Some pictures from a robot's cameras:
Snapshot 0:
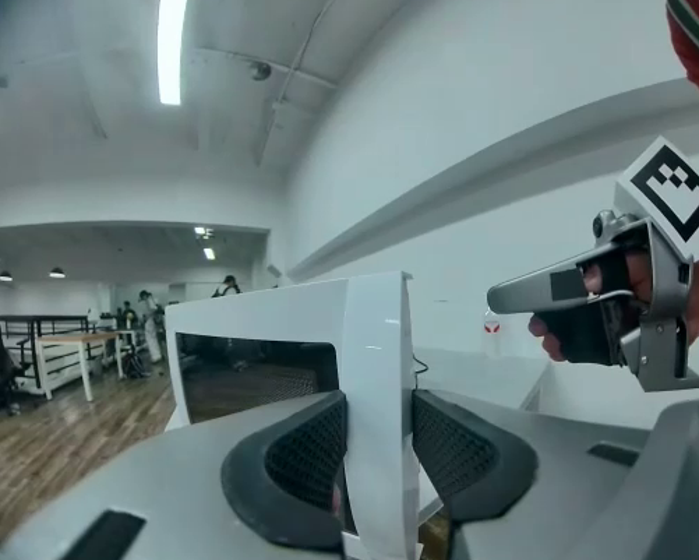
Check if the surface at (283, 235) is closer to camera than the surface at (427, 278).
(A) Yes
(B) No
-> (B)
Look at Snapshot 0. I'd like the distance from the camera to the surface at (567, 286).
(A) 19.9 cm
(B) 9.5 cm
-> (B)
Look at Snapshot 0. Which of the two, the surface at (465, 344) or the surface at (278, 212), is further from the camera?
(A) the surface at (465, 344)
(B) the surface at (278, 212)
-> (B)
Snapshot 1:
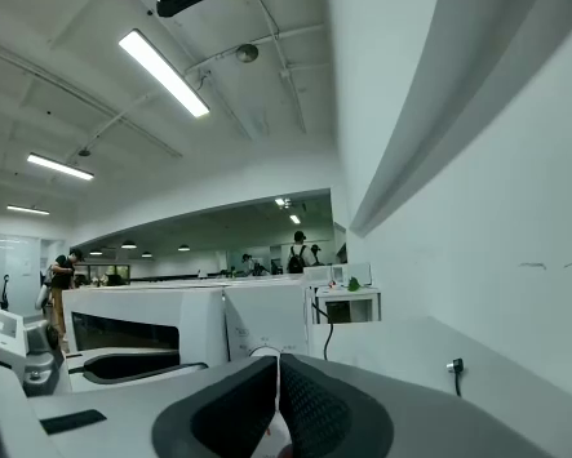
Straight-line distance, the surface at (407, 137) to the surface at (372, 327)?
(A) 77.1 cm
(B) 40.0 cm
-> (A)
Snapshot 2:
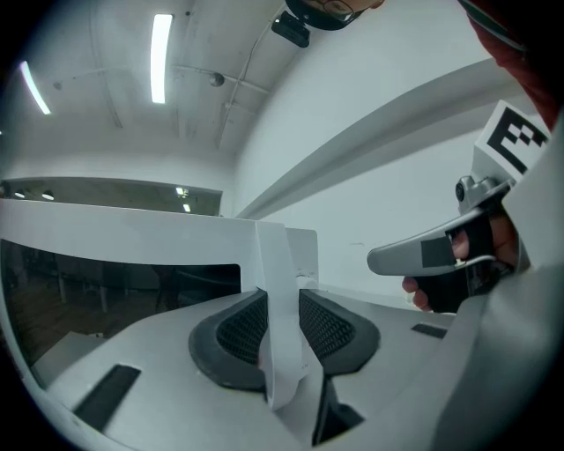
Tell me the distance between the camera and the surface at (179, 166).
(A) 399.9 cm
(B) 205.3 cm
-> (B)
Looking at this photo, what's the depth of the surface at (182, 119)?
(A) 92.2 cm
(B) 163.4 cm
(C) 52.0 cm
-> (B)
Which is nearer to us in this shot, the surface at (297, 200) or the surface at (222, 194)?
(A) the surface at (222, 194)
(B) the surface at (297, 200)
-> (B)
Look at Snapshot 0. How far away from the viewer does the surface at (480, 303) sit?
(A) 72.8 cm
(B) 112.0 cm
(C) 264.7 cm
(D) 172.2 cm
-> (A)
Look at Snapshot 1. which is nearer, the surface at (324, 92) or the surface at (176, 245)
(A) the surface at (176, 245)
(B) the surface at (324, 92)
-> (B)
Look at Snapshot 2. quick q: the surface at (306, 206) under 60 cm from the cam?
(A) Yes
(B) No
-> (B)
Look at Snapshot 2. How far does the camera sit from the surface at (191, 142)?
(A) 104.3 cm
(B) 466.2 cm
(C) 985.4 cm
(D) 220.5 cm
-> (D)
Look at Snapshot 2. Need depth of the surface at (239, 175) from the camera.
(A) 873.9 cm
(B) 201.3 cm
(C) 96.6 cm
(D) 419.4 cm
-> (B)
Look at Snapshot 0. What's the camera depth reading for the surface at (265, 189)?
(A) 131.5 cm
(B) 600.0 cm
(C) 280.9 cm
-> (C)
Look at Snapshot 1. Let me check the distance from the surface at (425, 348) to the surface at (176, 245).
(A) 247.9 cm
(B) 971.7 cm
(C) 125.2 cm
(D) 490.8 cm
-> (D)
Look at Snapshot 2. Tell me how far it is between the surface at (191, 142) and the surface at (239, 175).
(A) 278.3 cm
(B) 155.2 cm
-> (B)
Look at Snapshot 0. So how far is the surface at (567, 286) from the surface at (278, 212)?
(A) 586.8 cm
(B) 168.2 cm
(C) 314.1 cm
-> (C)
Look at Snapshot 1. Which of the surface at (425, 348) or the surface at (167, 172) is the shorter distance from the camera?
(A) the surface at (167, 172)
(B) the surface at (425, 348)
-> (B)
